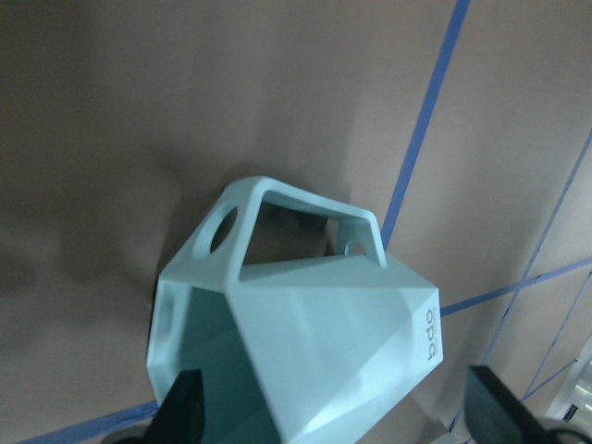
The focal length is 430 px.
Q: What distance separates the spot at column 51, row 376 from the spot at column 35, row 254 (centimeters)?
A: Approximately 4.8 centimeters
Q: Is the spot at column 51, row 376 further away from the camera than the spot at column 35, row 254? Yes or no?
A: Yes
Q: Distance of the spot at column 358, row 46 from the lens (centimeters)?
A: Approximately 17.0 centimeters
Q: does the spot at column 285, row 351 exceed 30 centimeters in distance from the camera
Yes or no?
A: No
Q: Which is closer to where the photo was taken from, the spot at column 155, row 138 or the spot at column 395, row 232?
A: The spot at column 155, row 138
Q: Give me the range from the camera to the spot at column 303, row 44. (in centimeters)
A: Approximately 15.4 centimeters
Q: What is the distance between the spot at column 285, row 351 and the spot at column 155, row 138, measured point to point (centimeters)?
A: Approximately 7.7 centimeters
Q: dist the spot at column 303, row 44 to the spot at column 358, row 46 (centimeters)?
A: Approximately 2.7 centimeters
